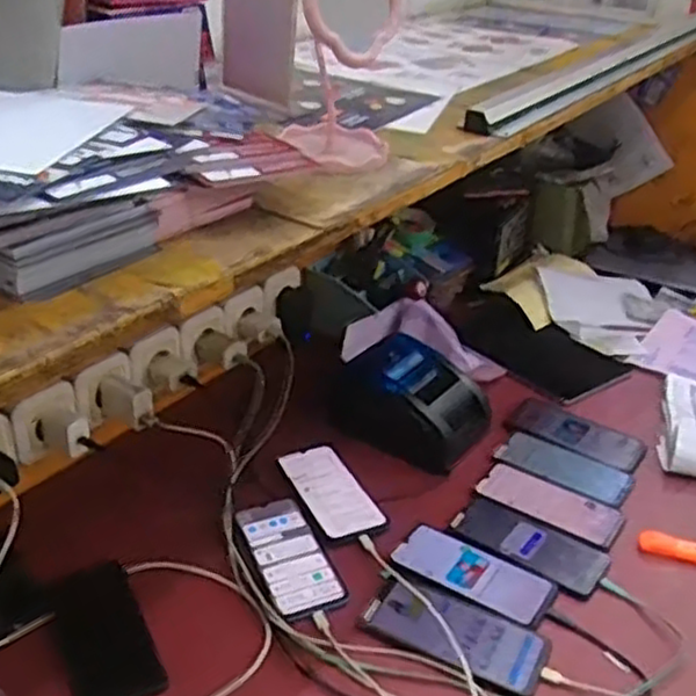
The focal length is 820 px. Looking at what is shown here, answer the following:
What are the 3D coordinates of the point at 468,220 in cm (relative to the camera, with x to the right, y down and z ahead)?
(20.8, -22.0, 142.9)

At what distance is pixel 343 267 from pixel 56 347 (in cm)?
90.2

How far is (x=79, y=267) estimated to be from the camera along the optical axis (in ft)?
1.643

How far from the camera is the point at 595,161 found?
5.596 feet

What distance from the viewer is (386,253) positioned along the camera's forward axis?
1371 mm

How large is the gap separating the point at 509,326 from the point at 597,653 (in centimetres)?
71.0

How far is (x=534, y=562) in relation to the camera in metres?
0.887

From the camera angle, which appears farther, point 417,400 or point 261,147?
point 417,400

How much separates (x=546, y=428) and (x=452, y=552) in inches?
11.20

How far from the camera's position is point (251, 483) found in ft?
3.226

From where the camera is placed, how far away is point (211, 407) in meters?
0.982

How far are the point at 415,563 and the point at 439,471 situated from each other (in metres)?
0.164

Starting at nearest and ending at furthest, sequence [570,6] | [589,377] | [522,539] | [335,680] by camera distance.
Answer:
1. [335,680]
2. [522,539]
3. [589,377]
4. [570,6]

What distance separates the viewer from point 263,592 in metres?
0.828

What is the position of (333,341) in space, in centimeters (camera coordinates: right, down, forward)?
(-2.2, -1.0, 122.4)

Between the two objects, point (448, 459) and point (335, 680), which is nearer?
point (335, 680)

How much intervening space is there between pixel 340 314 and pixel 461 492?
0.366 metres

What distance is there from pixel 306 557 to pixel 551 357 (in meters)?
0.679

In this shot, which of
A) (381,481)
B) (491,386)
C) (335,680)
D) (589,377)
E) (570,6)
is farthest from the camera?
(570,6)

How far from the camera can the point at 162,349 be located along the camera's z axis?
102.4 cm

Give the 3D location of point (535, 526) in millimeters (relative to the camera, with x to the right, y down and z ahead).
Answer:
(214, 203, 941)

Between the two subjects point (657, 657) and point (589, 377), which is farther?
point (589, 377)

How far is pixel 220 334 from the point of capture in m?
1.083
